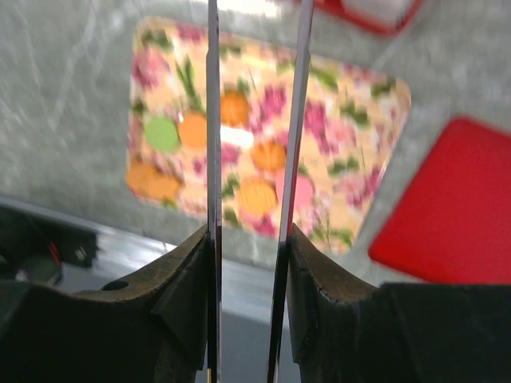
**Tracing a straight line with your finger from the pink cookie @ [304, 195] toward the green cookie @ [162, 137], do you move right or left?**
left

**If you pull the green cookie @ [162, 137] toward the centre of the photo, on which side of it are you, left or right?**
right

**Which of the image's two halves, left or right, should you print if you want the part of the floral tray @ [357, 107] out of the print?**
left

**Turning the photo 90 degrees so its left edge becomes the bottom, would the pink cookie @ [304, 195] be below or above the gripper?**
above

